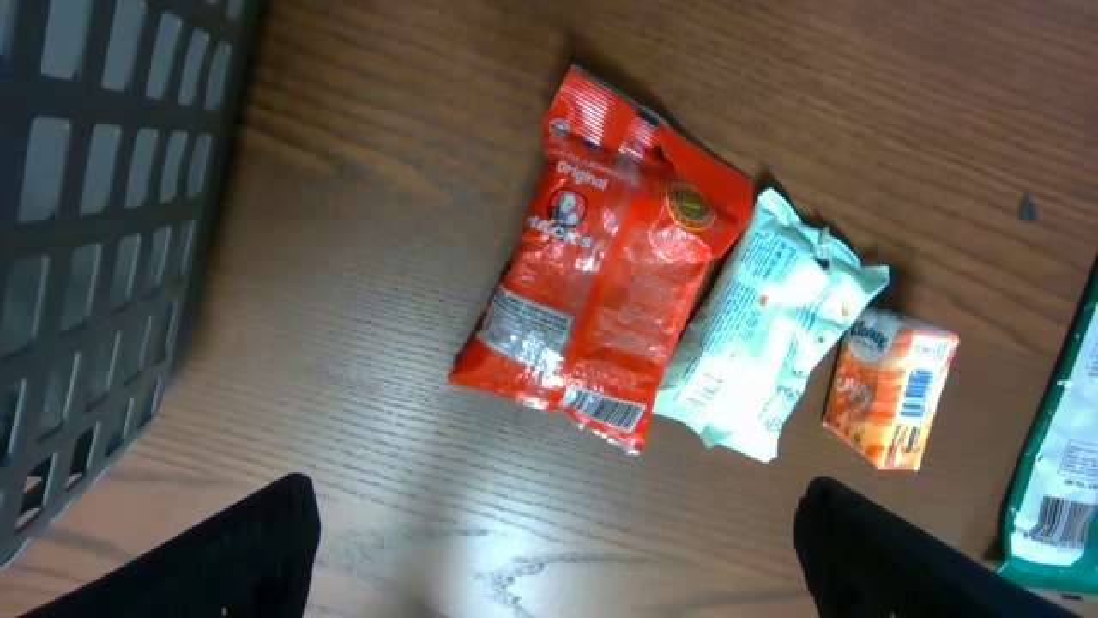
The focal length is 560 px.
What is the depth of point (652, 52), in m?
0.276
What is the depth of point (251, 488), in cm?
31.0
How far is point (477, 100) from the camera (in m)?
0.274
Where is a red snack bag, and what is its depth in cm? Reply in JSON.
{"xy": [642, 205], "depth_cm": 25.8}
